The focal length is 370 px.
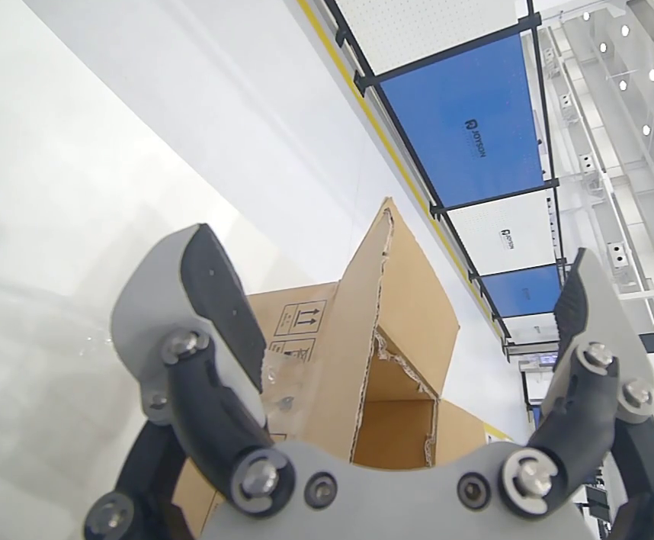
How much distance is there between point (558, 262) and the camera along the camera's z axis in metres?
3.718

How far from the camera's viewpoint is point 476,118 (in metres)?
2.369

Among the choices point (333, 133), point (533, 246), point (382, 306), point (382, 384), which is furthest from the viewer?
point (533, 246)

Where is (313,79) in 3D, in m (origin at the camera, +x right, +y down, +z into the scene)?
(-0.078, -0.992, 1.851)

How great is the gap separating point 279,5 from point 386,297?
181.7 centimetres

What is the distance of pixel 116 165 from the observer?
1.194ft

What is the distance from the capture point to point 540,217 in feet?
10.335

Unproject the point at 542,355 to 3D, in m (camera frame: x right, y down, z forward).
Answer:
(4.005, 1.655, 6.360)

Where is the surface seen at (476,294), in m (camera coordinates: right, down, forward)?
(1.907, 0.324, 4.485)

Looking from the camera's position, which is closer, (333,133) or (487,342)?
(333,133)

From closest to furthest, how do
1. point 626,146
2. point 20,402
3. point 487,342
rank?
point 20,402 → point 487,342 → point 626,146

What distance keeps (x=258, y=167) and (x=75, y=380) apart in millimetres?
1208

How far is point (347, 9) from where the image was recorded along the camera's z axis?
1.928m

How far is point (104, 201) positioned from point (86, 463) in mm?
211

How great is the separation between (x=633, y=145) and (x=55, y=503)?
34.827 ft

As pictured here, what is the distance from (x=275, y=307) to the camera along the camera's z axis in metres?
0.373

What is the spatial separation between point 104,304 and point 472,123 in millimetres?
2635

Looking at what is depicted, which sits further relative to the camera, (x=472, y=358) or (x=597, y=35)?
(x=597, y=35)

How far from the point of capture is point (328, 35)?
6.660 ft

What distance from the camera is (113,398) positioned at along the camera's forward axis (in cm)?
34.2

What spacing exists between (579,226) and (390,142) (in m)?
6.627

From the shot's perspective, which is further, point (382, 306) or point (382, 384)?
point (382, 384)

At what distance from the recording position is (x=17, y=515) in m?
0.279
